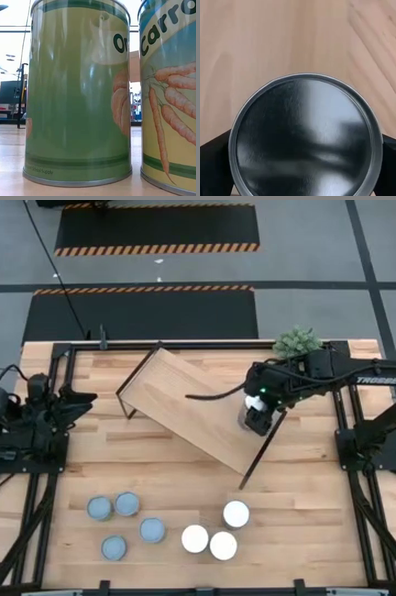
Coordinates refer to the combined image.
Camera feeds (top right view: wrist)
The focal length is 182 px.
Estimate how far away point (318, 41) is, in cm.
18.3
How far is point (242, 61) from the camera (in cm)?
18.5
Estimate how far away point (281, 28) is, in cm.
18.5
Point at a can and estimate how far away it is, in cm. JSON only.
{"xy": [305, 136], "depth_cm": 7.9}
